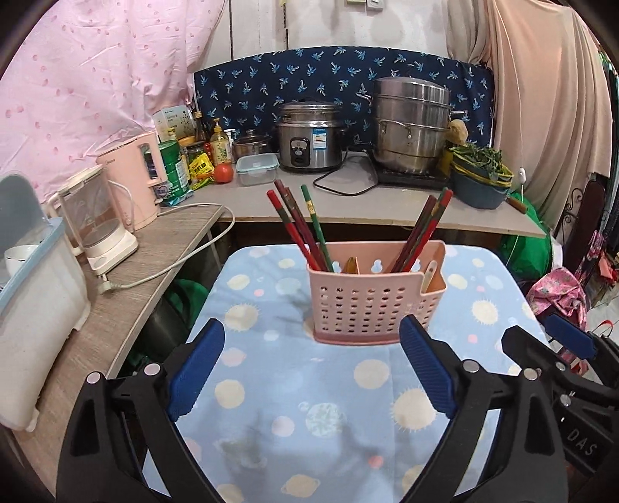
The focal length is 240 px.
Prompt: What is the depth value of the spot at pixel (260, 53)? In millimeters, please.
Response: I'd say 768mm.

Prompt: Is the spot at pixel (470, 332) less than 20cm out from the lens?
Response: No

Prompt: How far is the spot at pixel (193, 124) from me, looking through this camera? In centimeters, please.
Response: That's 96.3cm.

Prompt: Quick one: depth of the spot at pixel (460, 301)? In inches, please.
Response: About 14.9in from the camera.

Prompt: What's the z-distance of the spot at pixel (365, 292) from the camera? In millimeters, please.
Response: It's roughly 272mm from the lens.

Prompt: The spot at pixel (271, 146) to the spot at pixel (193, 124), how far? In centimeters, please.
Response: That's roughly 43.4cm.

